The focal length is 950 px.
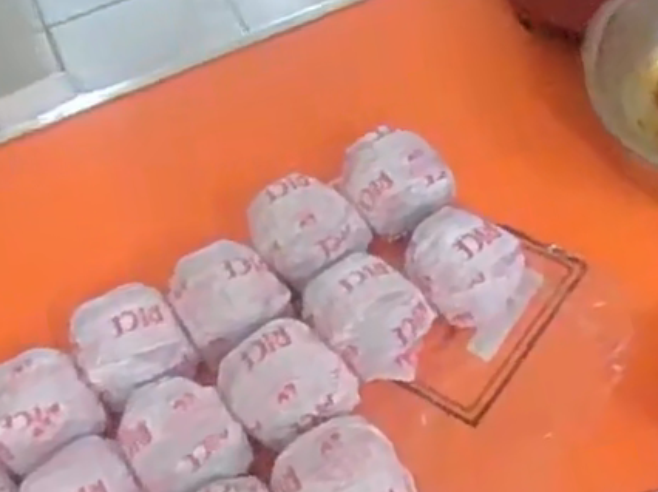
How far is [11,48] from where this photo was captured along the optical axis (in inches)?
98.29

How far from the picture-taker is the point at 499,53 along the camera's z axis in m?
0.833

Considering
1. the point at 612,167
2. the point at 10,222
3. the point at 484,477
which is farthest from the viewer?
the point at 10,222

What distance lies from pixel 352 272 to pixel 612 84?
9.11 inches

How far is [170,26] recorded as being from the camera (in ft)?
7.753

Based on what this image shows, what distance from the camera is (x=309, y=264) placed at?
66.7 cm

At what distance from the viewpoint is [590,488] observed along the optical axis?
0.590 metres

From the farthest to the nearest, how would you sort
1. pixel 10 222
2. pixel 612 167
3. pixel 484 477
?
pixel 10 222 > pixel 612 167 > pixel 484 477

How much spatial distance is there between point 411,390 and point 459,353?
44 millimetres

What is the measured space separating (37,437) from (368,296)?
0.729 ft

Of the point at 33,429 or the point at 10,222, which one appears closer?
the point at 33,429

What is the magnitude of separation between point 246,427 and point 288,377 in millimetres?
42

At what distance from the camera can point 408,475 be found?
57.8 cm

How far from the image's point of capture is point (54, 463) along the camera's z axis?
0.603 metres

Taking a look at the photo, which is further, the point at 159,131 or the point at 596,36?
the point at 159,131

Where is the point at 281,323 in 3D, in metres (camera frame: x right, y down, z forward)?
(-0.029, 0.050, 0.622)

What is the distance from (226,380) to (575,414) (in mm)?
227

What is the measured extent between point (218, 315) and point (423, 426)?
15.5 centimetres

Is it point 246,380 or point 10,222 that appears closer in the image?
point 246,380

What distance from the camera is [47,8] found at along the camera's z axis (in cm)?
255.4

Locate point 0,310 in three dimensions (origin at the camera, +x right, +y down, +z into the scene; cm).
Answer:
(-26.2, 5.3, 81.6)

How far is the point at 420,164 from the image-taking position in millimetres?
677

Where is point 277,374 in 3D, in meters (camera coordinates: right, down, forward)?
(-0.031, 0.081, 0.609)
